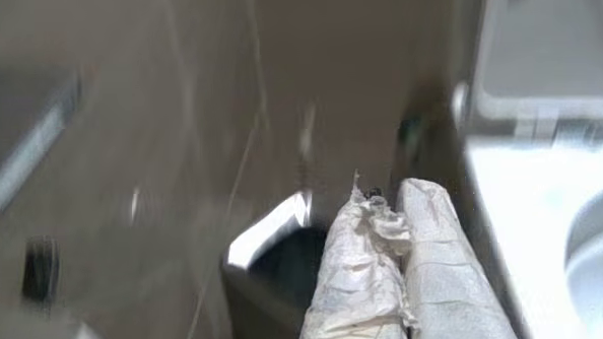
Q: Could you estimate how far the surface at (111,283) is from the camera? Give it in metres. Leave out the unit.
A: 0.500
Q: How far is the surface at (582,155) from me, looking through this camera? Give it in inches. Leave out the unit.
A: 26.1
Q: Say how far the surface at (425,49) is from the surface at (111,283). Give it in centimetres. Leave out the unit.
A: 68.3
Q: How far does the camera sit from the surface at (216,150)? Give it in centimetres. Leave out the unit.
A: 82.3
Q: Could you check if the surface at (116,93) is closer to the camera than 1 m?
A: yes
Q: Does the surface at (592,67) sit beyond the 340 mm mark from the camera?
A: yes
